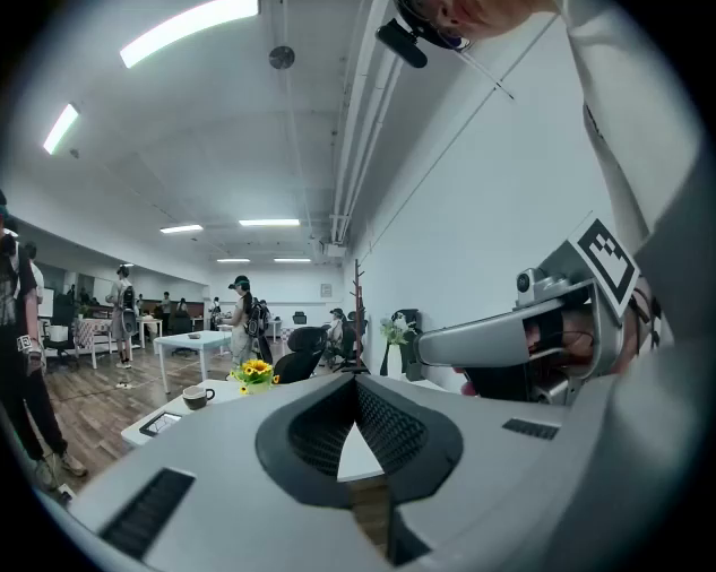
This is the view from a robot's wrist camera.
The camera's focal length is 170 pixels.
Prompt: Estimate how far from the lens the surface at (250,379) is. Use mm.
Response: The surface at (250,379) sits about 574 mm away.

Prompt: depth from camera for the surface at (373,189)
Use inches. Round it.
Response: Somewhere near 99 in.

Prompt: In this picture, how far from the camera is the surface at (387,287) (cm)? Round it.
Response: 207 cm from the camera.

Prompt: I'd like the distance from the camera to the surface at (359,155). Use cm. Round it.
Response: Depth: 155 cm.

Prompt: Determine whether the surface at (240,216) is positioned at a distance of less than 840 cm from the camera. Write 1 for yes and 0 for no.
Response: 1

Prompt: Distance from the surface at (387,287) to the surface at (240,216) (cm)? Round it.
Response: 419 cm or so.

